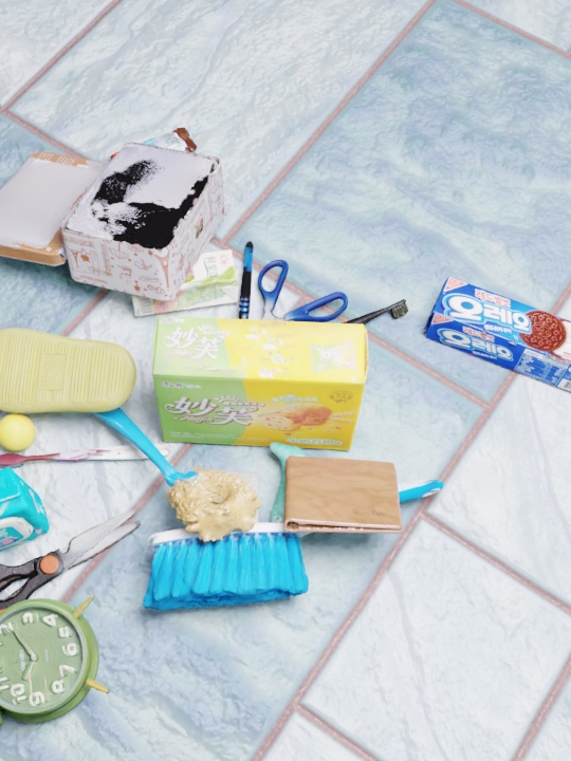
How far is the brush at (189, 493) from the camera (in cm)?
98.8
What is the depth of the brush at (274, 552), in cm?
96.4
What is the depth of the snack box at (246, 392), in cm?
99.6
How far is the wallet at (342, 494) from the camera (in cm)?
96.1
